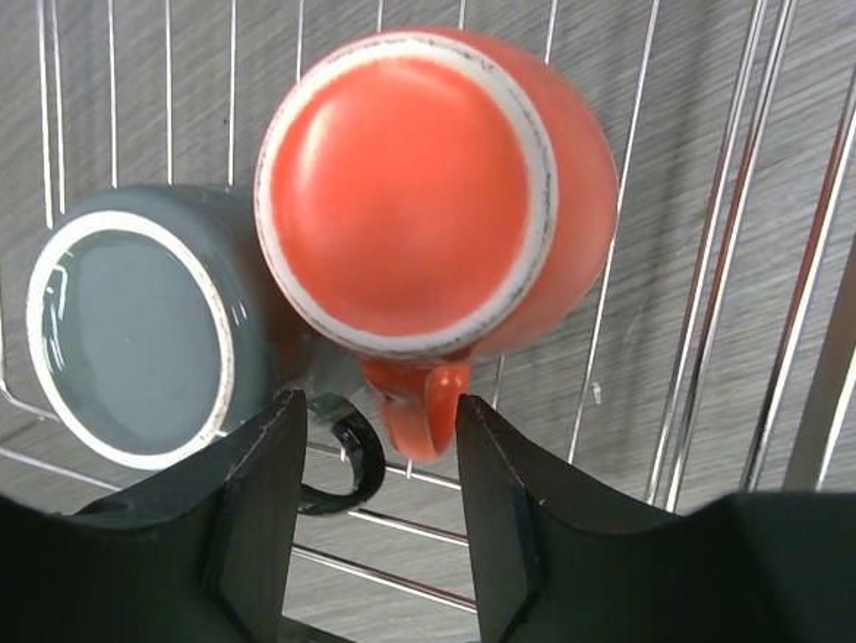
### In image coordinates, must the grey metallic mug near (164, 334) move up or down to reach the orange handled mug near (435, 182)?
up

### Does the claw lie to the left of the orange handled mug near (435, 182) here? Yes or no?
yes

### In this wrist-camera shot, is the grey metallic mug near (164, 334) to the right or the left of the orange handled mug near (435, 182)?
left

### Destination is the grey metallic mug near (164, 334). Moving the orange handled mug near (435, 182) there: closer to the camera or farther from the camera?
farther

